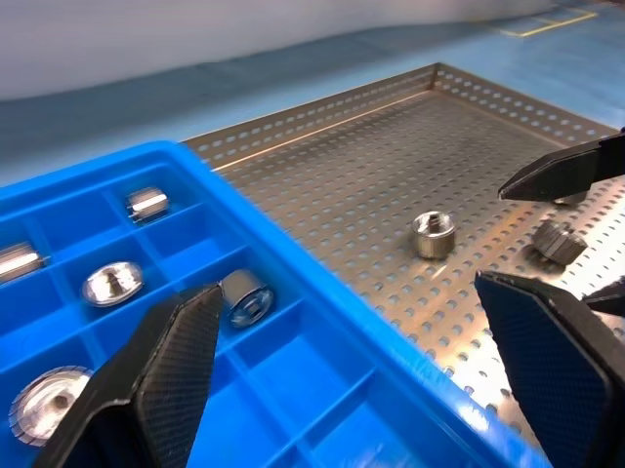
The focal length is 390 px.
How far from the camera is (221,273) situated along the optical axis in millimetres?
247

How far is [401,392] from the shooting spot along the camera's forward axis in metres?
0.18

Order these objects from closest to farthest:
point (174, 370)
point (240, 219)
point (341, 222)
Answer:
point (174, 370) → point (240, 219) → point (341, 222)

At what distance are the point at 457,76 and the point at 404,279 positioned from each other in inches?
15.24

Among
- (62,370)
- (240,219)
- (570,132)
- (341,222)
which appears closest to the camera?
(62,370)

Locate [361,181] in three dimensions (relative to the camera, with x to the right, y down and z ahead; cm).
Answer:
(4.7, -5.3, 37.5)

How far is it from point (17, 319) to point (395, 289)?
0.797 ft

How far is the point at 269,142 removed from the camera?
1.369ft

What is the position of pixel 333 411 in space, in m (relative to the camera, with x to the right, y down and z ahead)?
(0.010, 0.084, 0.183)

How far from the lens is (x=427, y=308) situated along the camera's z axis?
267mm

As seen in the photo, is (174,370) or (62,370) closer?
(174,370)

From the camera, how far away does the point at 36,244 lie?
25.7 centimetres

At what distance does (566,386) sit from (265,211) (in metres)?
0.28

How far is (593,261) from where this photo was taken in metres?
0.32

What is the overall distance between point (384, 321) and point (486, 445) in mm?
66

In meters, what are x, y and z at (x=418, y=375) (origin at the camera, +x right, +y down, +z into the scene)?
(0.047, 0.062, 0.170)

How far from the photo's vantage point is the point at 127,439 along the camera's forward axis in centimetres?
6.1

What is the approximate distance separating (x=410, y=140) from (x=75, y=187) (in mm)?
335

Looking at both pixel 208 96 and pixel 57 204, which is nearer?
pixel 57 204

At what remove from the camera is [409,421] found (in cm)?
18.5

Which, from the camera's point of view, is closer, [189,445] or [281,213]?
[189,445]

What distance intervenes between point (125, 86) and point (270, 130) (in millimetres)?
237

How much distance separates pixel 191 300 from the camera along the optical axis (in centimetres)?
8.6
